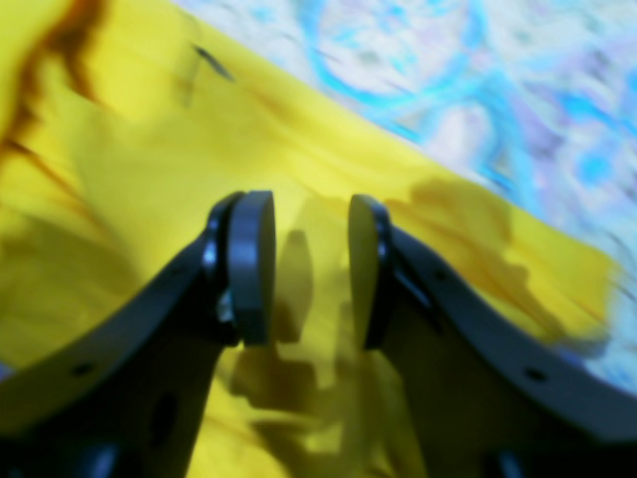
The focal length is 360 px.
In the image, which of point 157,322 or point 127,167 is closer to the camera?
point 157,322

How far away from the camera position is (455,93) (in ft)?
0.599

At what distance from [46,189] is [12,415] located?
0.603ft

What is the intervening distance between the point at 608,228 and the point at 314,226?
14.0 centimetres

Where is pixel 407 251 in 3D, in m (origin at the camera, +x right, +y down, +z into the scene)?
(0.021, 0.003, 0.089)

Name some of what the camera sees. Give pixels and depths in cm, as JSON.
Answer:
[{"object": "cloth", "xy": [113, 166], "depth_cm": 18.6}]

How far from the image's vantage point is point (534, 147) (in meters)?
0.180

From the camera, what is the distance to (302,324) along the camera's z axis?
0.578 ft

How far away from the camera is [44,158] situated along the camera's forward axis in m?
0.187

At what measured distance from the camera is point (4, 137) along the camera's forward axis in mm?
186

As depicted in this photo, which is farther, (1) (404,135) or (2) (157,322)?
(1) (404,135)

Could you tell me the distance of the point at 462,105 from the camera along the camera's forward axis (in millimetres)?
182

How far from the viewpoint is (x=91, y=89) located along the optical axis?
0.191 metres

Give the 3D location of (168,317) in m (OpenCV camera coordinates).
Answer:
(-0.029, 0.015, 0.068)

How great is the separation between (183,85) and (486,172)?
0.161m

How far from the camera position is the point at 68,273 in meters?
0.185

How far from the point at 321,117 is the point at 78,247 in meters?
0.143

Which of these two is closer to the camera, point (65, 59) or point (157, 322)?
point (157, 322)
